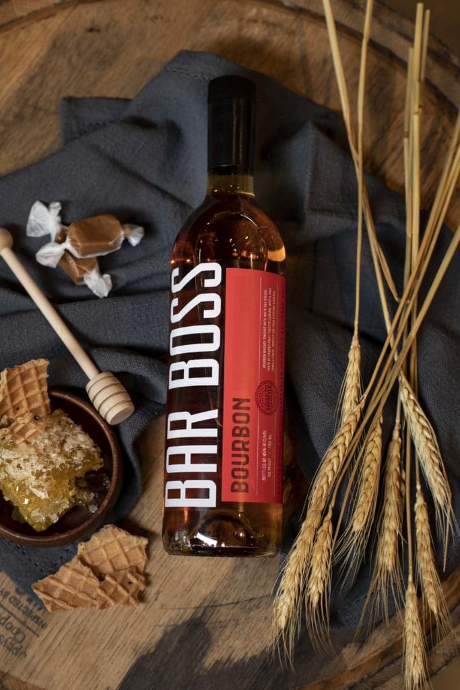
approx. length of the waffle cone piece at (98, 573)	7.5 cm.
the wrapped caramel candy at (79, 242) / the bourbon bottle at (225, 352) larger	The bourbon bottle.
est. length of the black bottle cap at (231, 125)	5.9 cm.
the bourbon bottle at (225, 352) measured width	6.9 cm.
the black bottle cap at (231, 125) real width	2.8 cm.
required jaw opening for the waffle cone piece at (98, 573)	4.5 cm.
